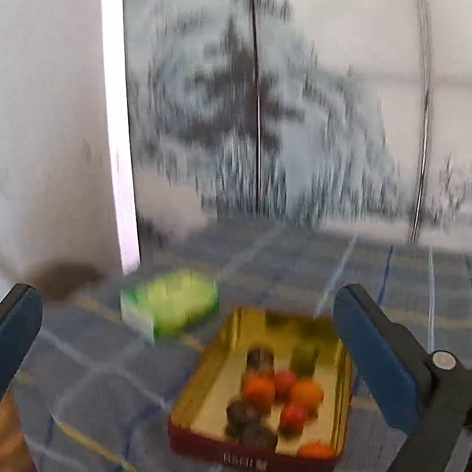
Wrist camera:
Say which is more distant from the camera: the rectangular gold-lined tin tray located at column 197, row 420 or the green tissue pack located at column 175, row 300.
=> green tissue pack
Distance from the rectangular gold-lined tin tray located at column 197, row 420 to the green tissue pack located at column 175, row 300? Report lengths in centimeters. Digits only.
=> 19.5
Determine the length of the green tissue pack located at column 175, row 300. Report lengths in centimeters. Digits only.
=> 15.5
